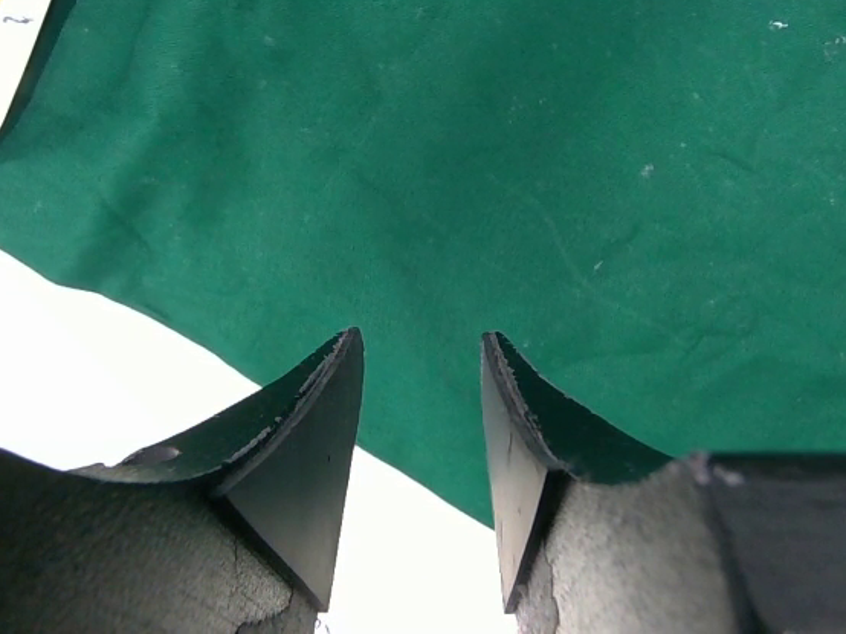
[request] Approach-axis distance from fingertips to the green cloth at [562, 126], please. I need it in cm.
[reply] 9.8 cm
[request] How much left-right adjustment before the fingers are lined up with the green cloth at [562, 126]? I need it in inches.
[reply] 1.8 in right
